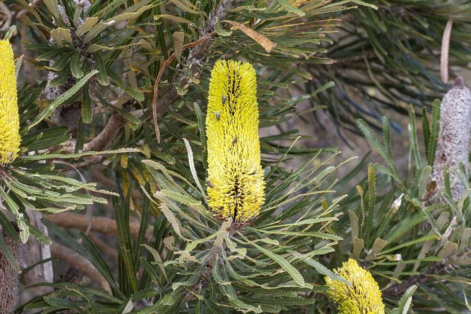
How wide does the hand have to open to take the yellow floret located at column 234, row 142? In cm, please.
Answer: 5.7 cm
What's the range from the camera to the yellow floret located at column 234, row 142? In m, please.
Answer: 0.881 m
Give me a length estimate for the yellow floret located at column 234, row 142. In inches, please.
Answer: 7.1 in
